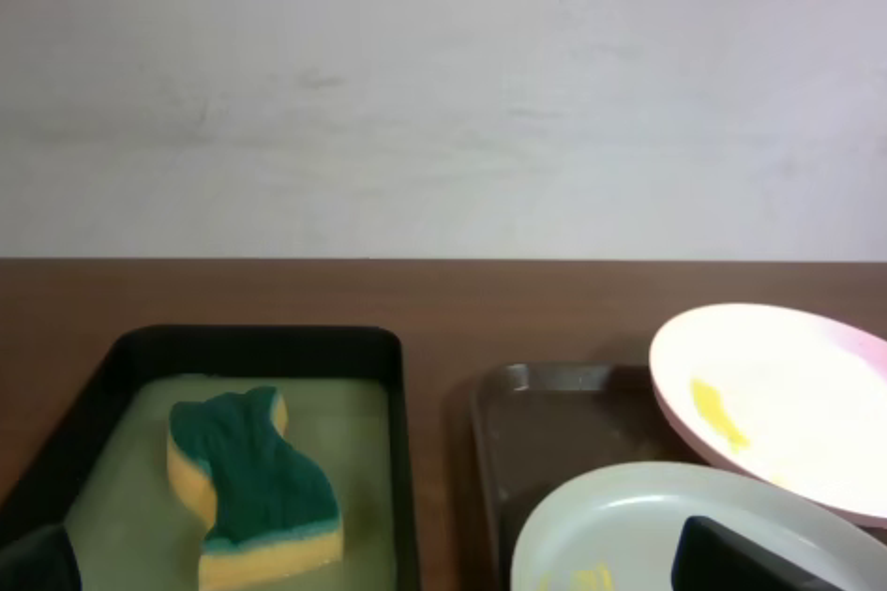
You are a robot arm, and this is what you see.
To centre the sponge, which direction would be productive to pan, left or right? Answer in JSON.
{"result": "left"}
For the plate located at <606, 524> to come late in a sideways sweep across the picture, which side should the sweep start on, right or left? Answer in JSON.
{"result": "left"}
Would a gripper entering from the left border of the photo reach the sponge sooner than one entering from the right border? Answer in JSON.
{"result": "yes"}
